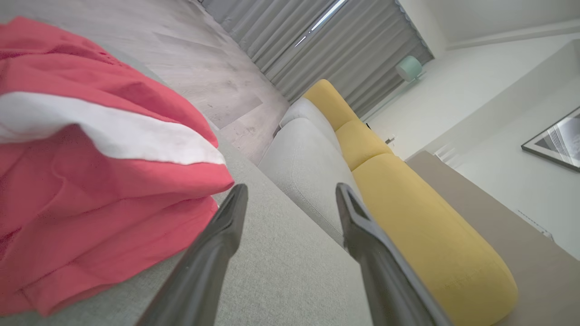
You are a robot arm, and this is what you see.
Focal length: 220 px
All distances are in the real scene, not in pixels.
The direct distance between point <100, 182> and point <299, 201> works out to 55.2 centimetres.
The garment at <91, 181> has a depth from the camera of 11.7 centimetres.
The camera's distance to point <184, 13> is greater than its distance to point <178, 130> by 195.0 centimetres.
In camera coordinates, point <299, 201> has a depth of 65.1 centimetres.
